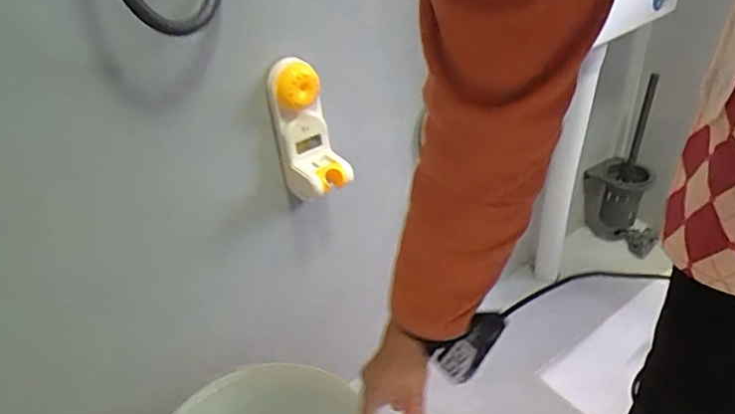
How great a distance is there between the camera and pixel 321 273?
33.25 inches

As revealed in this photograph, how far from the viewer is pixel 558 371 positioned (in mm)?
1072

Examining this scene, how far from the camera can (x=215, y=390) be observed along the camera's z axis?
0.720 metres

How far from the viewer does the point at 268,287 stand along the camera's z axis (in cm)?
77.4

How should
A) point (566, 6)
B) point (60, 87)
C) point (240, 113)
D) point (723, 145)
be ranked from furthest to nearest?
point (240, 113), point (60, 87), point (723, 145), point (566, 6)

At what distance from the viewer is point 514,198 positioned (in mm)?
390

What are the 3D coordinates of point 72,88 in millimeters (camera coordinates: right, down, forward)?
(-265, -106, 543)

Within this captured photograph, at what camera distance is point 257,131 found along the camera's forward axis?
698 mm

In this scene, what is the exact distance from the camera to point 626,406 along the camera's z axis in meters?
0.997

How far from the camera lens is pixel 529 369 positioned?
3.133 ft

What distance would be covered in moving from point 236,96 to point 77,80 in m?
0.160

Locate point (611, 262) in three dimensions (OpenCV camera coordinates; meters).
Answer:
(0.553, 0.125, 1.274)

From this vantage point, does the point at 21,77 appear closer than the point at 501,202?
No

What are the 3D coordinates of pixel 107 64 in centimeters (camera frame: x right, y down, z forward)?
(-24.0, -13.2, 56.1)

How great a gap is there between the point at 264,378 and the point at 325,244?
0.204m

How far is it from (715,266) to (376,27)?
482 mm

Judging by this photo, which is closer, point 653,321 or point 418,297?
point 418,297

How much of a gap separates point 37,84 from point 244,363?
0.447 m

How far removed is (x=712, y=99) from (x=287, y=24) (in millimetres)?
440

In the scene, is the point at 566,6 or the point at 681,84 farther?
the point at 681,84

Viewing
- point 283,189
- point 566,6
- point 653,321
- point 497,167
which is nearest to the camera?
point 566,6

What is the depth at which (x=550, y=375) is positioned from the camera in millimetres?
1068

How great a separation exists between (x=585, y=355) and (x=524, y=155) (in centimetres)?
85.4
